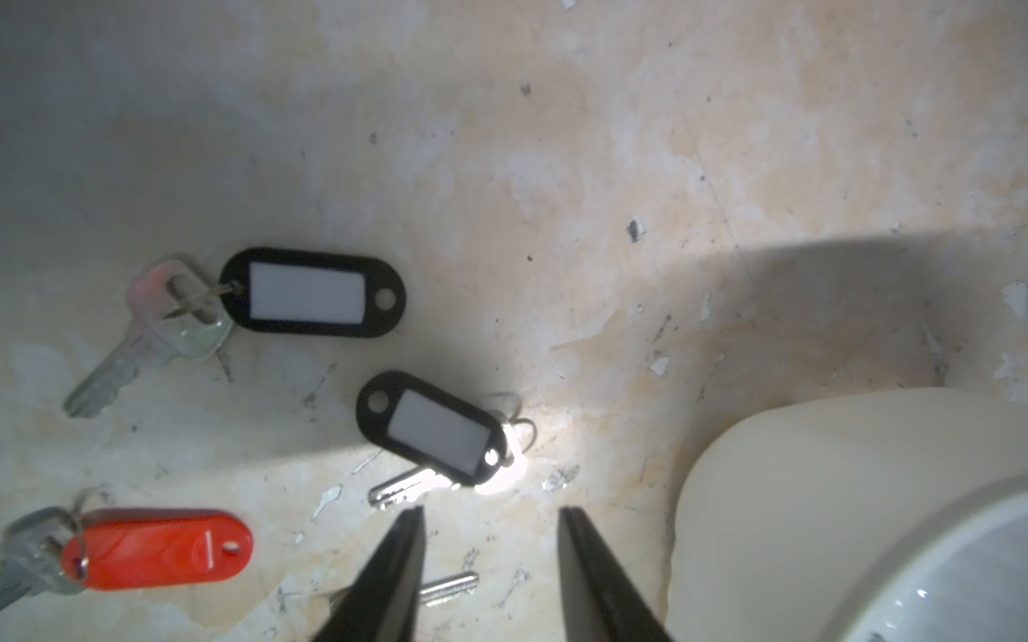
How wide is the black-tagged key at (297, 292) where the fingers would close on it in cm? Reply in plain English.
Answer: Maybe 2.2 cm.
